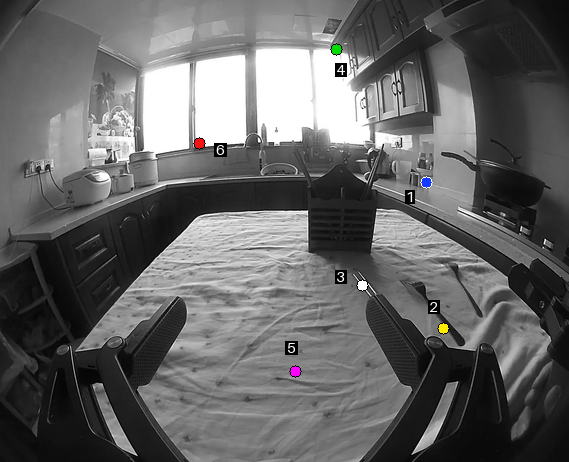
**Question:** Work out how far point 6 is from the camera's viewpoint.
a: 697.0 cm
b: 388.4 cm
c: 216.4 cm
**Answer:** c

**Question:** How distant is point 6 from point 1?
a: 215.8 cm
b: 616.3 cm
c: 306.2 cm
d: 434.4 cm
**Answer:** a

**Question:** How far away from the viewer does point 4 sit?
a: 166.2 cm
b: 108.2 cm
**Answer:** a

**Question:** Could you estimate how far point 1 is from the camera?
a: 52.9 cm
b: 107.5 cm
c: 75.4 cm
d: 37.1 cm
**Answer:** b

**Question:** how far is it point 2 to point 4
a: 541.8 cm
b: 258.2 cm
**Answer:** b

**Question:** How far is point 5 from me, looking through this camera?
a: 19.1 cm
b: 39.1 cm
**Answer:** a

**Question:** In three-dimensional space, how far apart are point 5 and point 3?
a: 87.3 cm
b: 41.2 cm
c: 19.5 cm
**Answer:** c

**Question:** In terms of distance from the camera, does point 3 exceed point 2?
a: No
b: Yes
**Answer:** b

